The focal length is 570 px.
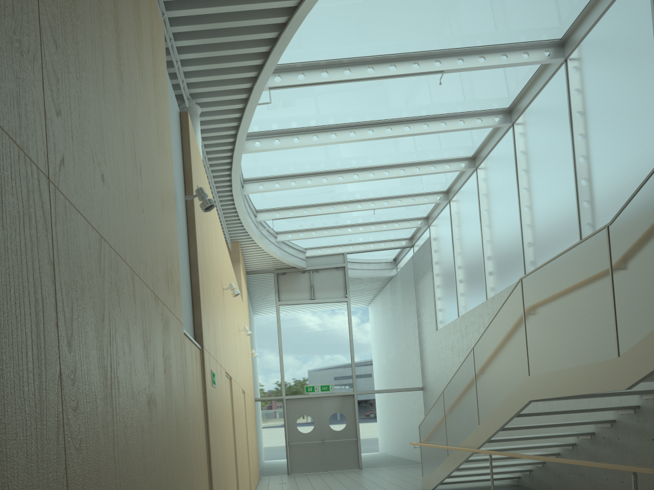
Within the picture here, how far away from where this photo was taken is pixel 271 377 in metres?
15.2

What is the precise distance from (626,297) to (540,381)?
1470 millimetres

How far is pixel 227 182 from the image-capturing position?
1004cm

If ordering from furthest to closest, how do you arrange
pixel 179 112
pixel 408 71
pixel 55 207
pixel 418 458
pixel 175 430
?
1. pixel 418 458
2. pixel 408 71
3. pixel 179 112
4. pixel 175 430
5. pixel 55 207

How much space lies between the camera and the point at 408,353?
51.7 ft

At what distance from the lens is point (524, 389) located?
568cm

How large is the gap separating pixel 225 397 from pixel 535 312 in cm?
350

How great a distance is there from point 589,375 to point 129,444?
3.79 meters

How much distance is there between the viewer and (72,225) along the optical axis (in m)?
1.84

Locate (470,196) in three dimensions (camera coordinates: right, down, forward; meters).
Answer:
(2.87, -0.91, 12.11)

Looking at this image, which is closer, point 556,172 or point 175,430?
point 175,430

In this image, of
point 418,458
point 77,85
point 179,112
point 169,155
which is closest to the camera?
point 77,85

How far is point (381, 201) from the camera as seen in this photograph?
43.7 ft

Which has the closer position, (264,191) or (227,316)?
(227,316)

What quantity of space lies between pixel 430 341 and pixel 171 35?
10.4m

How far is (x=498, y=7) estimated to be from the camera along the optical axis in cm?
771

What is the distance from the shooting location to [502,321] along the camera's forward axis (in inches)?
250

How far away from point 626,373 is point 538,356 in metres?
1.42

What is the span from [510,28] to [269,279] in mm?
9515

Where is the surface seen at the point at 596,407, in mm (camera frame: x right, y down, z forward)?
(3486, 2026, 7054)

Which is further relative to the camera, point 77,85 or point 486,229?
point 486,229

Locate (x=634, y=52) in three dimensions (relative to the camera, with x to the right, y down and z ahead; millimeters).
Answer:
(3351, -1999, 7047)

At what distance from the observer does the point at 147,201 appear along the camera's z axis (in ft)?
10.2
